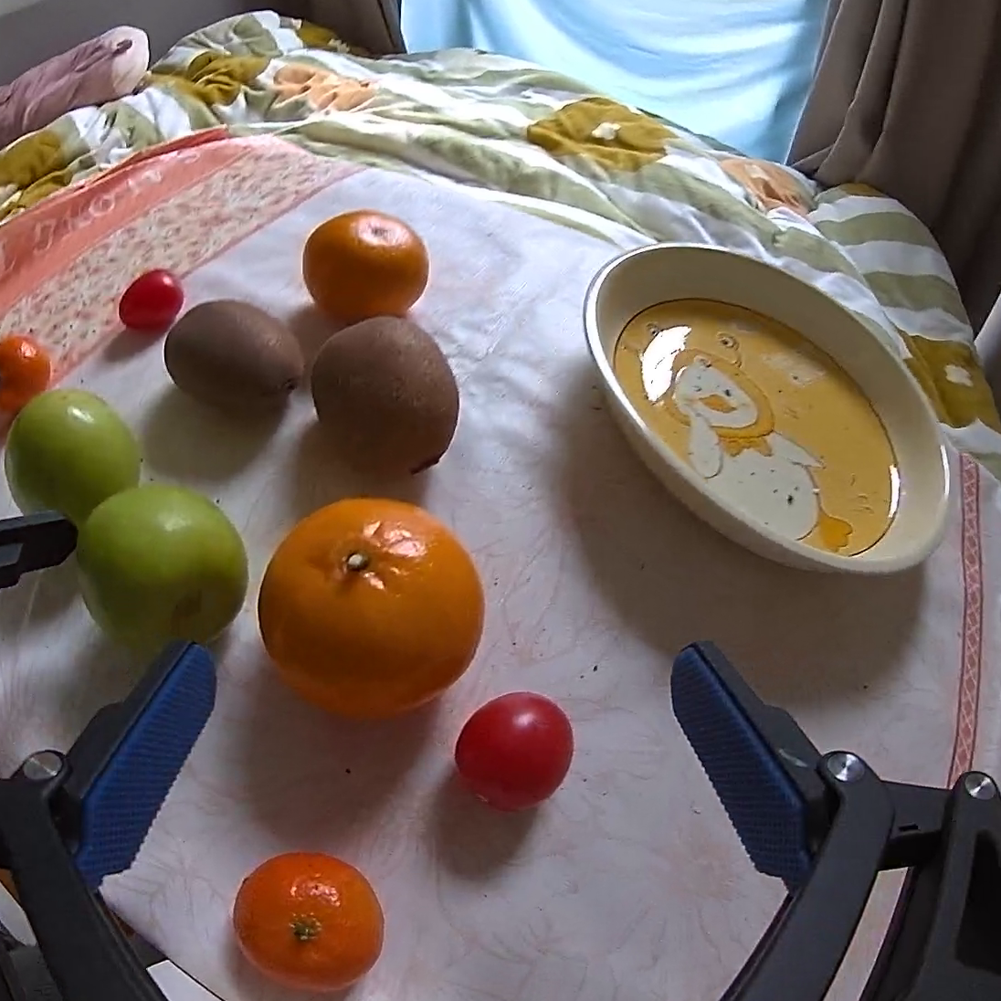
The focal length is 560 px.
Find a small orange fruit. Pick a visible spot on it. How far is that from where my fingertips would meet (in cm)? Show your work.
Where the fingertips would meet: pixel (444, 644), depth ≈ 12.9 cm
Small orange fruit: pixel (371, 600), depth ≈ 12.6 cm
Forward = object depth - fingertip depth = 12.6 - 12.9 = -0.3 cm
Right of the fingertips ≈ -1.7 cm
Down from the fingertips ≈ -1.1 cm
Straight-line distance = sqrt(forward^2 + right^2 + down^2) = sqrt((-0.3)^2 + (-1.7)^2 + (-1.1)^2) = 2.0 cm
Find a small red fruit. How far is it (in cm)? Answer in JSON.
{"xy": [152, 303], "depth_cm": 23.7}
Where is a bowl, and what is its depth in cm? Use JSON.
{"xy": [655, 275], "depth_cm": 25.6}
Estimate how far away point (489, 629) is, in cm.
17.3
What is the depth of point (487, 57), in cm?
99.5
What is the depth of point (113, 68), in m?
0.72
